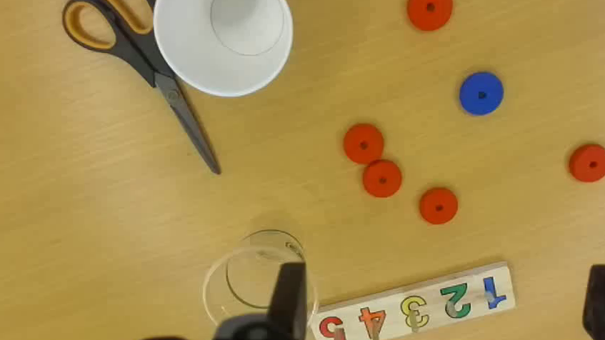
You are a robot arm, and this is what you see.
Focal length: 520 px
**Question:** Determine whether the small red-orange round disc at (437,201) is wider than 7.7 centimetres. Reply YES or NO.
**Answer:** NO

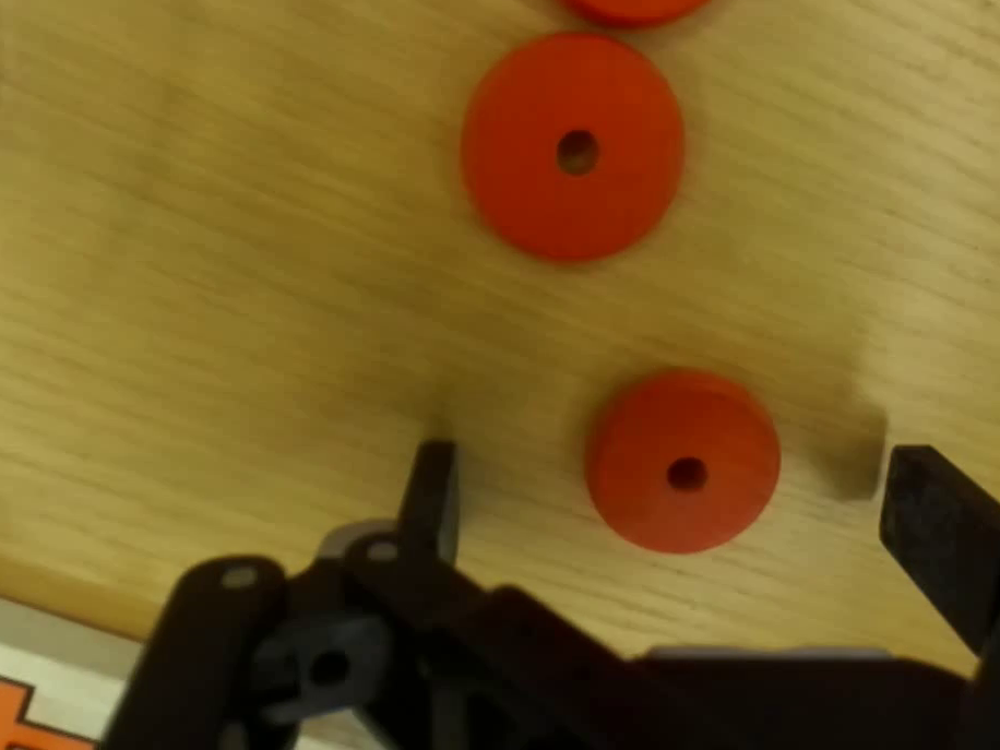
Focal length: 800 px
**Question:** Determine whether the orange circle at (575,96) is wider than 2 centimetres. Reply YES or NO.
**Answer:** YES

